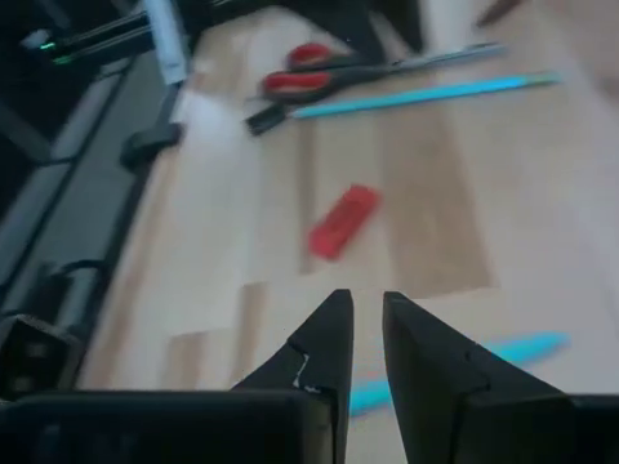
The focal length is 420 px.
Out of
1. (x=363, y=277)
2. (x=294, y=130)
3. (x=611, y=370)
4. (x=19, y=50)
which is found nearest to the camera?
(x=611, y=370)

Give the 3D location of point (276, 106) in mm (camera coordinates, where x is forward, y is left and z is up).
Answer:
(332, 25, 99)

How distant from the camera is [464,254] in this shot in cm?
20.6

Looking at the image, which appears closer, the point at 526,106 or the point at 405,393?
the point at 405,393

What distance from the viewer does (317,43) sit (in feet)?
1.189

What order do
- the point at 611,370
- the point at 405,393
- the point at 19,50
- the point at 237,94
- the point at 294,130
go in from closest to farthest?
1. the point at 405,393
2. the point at 611,370
3. the point at 294,130
4. the point at 237,94
5. the point at 19,50

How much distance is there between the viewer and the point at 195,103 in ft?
1.310

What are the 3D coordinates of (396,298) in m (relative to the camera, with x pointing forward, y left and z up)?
(0.101, -0.021, -0.016)

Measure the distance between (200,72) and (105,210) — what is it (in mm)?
183

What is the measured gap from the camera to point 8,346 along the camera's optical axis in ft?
0.689

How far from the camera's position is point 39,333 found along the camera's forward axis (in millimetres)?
225

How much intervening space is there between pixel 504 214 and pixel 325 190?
108 mm

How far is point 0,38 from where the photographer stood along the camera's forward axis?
524 millimetres

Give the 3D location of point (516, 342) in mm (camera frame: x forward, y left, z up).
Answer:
(171, -87, -46)

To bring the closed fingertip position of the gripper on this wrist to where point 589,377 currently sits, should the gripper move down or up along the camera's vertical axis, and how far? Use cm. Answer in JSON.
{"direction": "down", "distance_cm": 3.7}

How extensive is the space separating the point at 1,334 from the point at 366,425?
0.181 metres

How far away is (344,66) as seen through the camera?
0.331 m

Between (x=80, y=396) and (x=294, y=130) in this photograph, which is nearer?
(x=80, y=396)

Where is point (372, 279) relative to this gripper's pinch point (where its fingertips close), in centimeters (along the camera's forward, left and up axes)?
(10.8, -1.7, -0.5)

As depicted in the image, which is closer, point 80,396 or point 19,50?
point 80,396

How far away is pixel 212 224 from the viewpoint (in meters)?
0.284

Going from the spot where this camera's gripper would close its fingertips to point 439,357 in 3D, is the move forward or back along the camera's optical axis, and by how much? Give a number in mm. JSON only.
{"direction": "back", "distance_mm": 40}

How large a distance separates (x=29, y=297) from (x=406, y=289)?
0.205 meters

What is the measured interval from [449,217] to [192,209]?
17.7cm

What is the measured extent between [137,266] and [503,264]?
22.6 centimetres

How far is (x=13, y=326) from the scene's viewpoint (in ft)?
0.705

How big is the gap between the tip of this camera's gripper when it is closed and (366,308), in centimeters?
10.1
